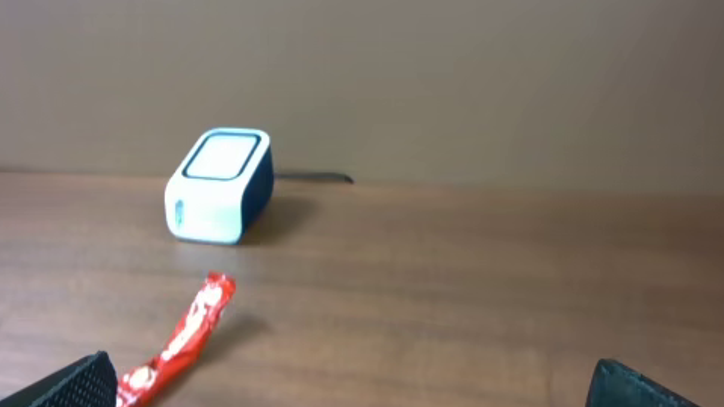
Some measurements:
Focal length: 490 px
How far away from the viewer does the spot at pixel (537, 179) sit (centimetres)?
60.3 centimetres
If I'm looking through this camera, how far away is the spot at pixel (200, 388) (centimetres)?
33.5 centimetres
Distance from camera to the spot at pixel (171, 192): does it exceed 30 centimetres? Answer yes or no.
yes
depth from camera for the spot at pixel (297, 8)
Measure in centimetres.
55.6 centimetres
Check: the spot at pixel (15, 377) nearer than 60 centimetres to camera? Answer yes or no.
yes
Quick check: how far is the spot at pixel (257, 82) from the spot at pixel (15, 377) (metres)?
0.395 metres
